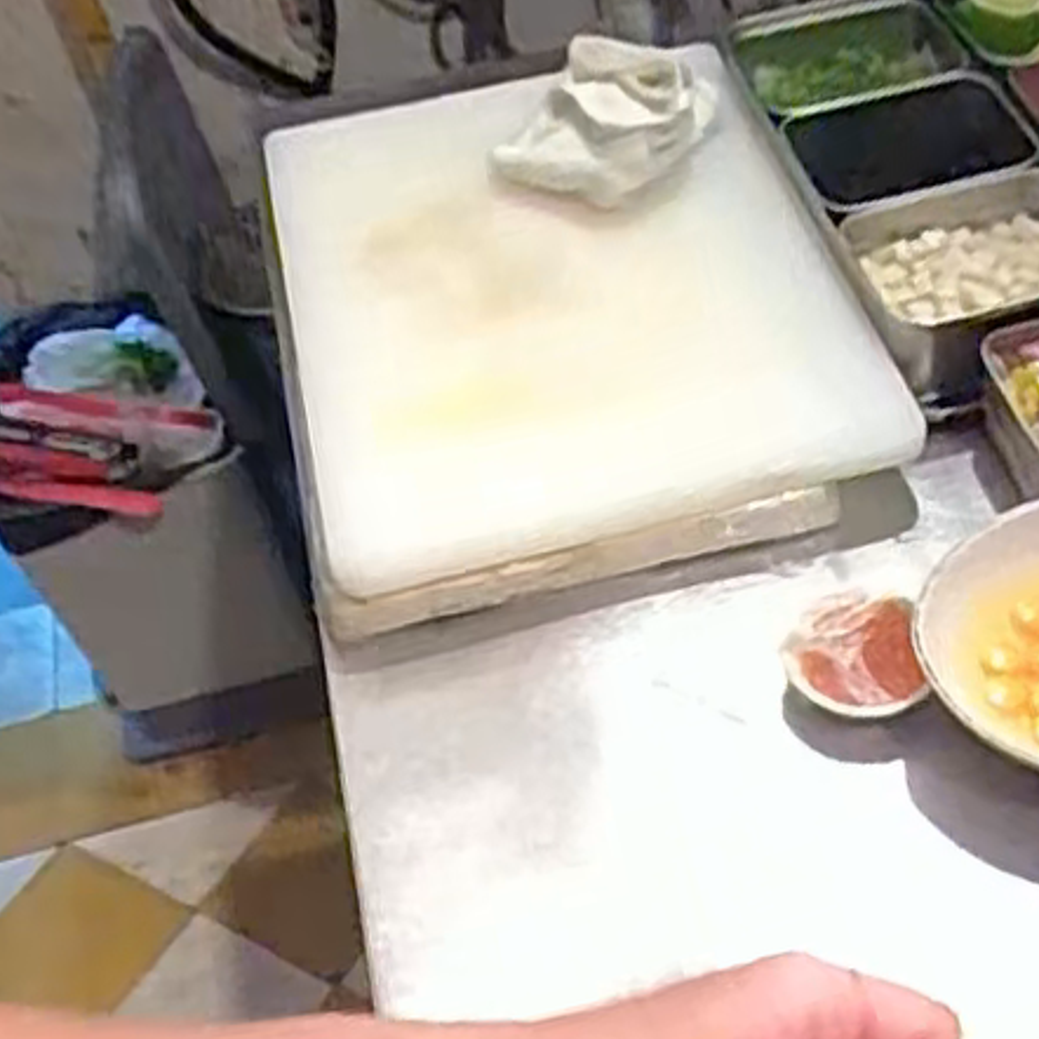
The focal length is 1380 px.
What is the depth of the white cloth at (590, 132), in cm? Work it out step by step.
Edges: (667, 49), (559, 197)
Physical size ≈ 10.7 cm
Size in the image = √((667 - 559)² + (197 - 49)²) = 183 px
Depth = focal length × physical size / size in the image = 1380 × 10.7 / 183 = 80.7 cm
